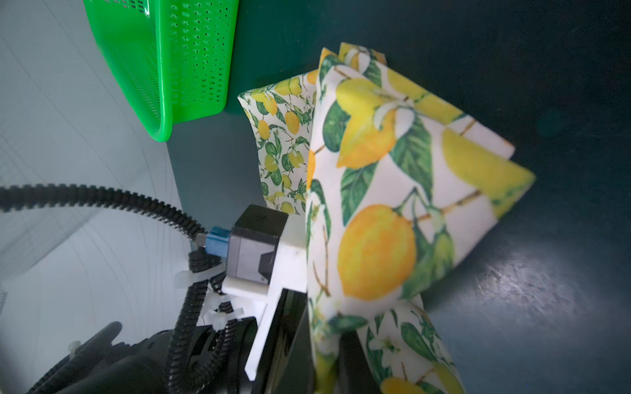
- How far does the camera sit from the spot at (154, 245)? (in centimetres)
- It's about 65.7 centimetres away.
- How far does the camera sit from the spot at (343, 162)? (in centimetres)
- It's about 6.7 centimetres away.
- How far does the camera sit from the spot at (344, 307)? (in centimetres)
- It's about 6.1 centimetres away.
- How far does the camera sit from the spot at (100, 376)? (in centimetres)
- It's about 11.1 centimetres away.
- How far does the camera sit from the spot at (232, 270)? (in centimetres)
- It's about 11.9 centimetres away.
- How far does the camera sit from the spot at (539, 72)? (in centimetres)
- It's about 12.4 centimetres away.
